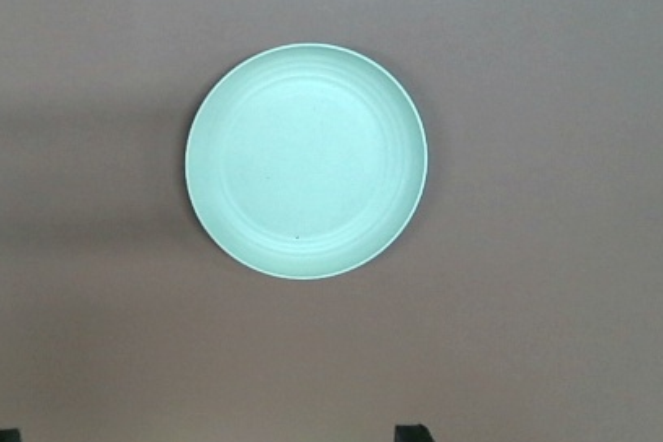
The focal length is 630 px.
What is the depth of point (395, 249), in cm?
63.4
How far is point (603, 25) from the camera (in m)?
0.566
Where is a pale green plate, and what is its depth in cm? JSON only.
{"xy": [306, 150], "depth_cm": 60.0}
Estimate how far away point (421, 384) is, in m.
0.681
